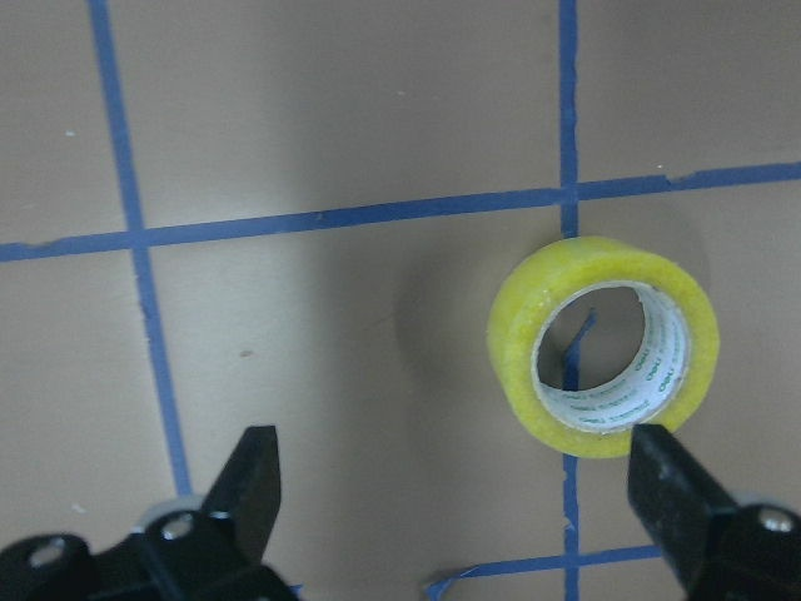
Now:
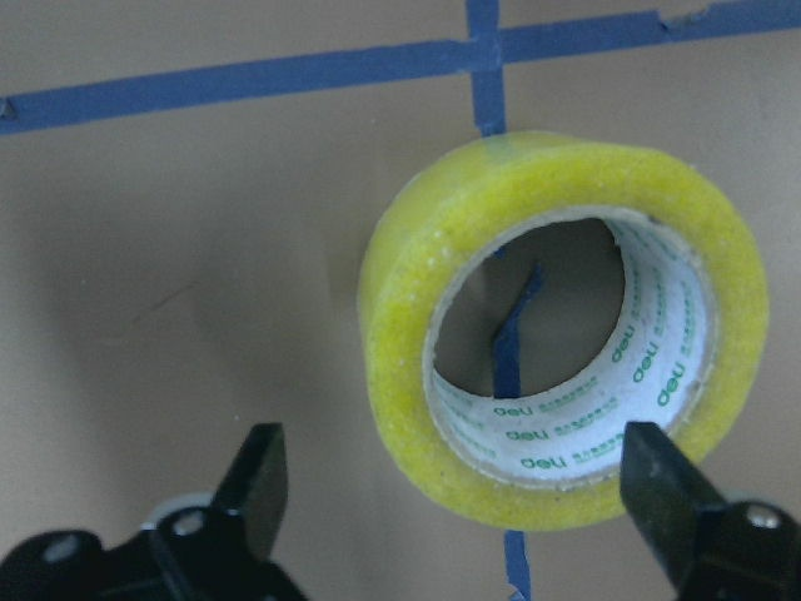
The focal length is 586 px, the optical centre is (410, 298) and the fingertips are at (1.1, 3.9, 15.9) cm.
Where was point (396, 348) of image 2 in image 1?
[519, 347]
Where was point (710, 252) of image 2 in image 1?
[685, 306]
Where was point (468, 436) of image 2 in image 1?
[550, 402]
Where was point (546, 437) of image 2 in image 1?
[593, 409]
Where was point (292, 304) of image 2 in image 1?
[450, 325]
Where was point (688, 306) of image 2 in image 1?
[676, 335]
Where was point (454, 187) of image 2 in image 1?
[553, 267]
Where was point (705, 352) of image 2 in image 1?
[684, 360]
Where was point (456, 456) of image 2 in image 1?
[545, 409]
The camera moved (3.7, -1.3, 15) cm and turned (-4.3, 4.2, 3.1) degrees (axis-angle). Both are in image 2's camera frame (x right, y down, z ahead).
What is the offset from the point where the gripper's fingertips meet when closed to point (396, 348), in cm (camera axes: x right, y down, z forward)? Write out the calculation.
Same point in image 1: (519, 347)
Lens distortion: small
With the camera's turn undone = (519, 347) rotated by (4.3, -4.2, -3.1) degrees = (476, 298)
Shift in x = 476 - 396 = 80 px
Pixels from centre = 476 - 410 = 66 px
Depth = (focal length × move right - pixels from centre × move ahead) / shift = (586 × 3.7 - 66 × 15) / 80 = (2168.2 - 990) / 80 = 1178.2 / 80 = 14.7 cm
Right of the camera = (x - centre x) × depth / focal length = (396 - 410) × 14.7 / 586 = -0.4 cm
Down from the camera = (y - centre y) × depth / focal length = (348 - 298) × 14.7 / 586 = 1.3 cm
Offset = (right, down, depth) - fingertips = (-0.4, 1.3, 14.7) - (1.1, 3.9, 15.9) = (-1.5, -2.6, -1.2) cm
Would the fingertips close on that exact spot? no
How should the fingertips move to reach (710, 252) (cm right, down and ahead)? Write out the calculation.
Same point in image 1: (685, 306)
Lens distortion: small
With the camera's turn undone = (685, 306) rotated by (4.3, -4.2, -3.1) degrees = (634, 249)
Shift in x = 634 - 710 = -76 px
Pixels from centre = 634 - 410 = 224 px
Depth = (focal length × move right - pixels from centre × move ahead) / shift = (586 × 3.7 - 224 × 15) / (-76) = (2168.2 - 3360) / (-76) = -1191.8 / (-76) = 15.7 cm
Right of the camera = (x - centre x) × depth / focal length = (710 - 410) × 15.7 / 586 = 8.0 cm
Down from the camera = (y - centre y) × depth / focal length = (252 - 298) × 15.7 / 586 = -1.2 cm
Offset = (right, down, depth) - fingertips = (8.0, -1.2, 15.7) - (1.1, 3.9, 15.9) = (6.9, -5.1, -0.2) cm
Would the fingertips close on that exact spot? no
